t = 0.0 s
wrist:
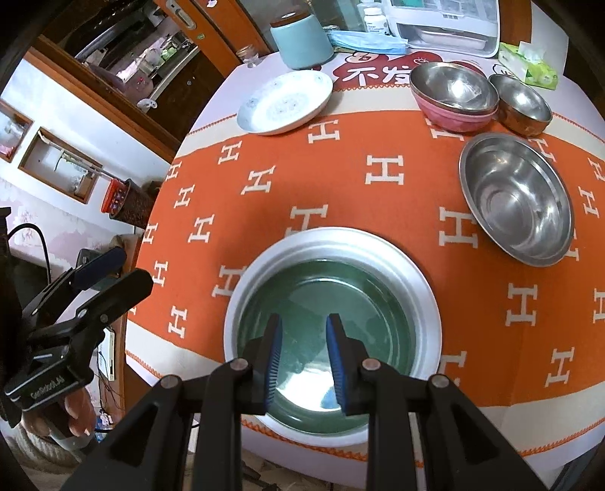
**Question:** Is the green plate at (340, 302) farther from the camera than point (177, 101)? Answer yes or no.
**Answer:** No.

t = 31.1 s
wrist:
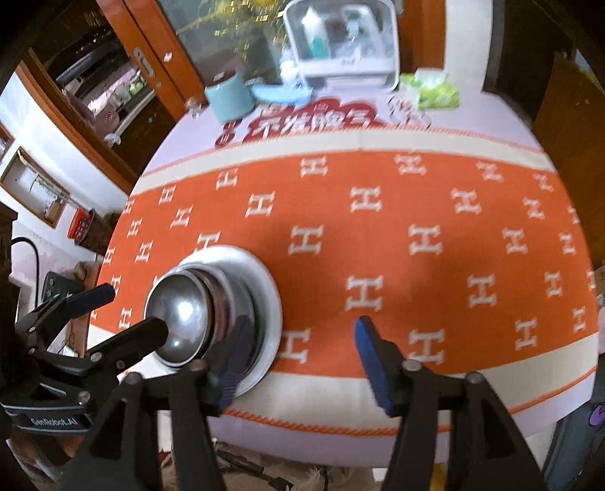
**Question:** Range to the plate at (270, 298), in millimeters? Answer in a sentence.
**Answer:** It's roughly 285 millimeters from the lens.

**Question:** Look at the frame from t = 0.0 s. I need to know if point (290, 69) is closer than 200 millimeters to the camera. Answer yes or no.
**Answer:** No.

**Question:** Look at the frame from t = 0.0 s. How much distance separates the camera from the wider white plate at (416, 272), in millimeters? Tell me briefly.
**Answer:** 189 millimeters, roughly.

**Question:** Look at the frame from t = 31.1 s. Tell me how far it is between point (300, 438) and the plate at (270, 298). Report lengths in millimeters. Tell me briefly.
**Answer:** Best guess: 186 millimeters.

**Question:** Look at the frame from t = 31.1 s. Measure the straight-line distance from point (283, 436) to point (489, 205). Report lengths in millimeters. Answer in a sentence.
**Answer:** They're about 462 millimeters apart.

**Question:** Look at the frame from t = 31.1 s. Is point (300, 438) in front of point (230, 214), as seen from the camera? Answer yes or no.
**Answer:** Yes.

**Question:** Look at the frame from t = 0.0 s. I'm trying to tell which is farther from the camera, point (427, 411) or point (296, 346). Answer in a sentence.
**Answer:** The more distant is point (296, 346).

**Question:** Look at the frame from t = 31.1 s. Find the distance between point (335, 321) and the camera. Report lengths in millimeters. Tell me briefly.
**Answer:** Depth: 275 millimeters.

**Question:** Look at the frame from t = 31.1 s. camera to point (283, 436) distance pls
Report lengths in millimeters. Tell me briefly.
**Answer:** Estimated at 227 millimeters.

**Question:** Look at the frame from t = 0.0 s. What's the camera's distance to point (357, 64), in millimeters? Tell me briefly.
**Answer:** About 324 millimeters.

